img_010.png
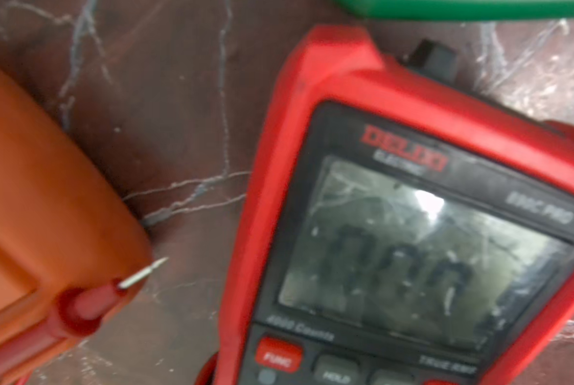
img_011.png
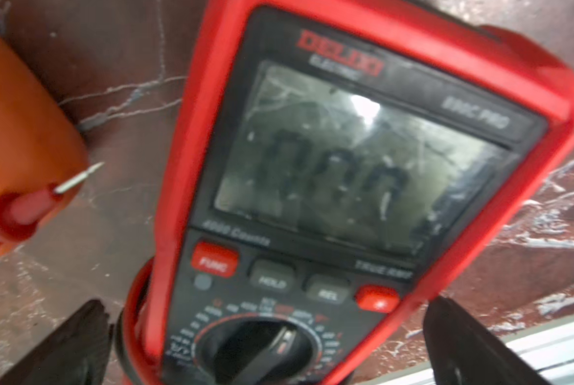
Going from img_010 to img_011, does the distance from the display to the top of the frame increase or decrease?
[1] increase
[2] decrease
2
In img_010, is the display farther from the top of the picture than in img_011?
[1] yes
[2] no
1
